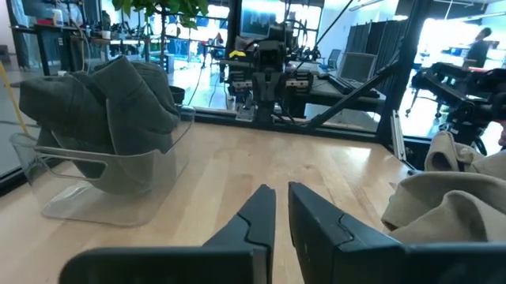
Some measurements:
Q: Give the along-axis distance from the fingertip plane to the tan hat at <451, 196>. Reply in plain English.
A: Close to 0.045 m.
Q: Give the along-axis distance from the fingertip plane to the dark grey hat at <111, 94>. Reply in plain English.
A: Close to 0.227 m.
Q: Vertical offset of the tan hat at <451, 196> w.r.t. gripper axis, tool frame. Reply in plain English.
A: It's 0.031 m down.
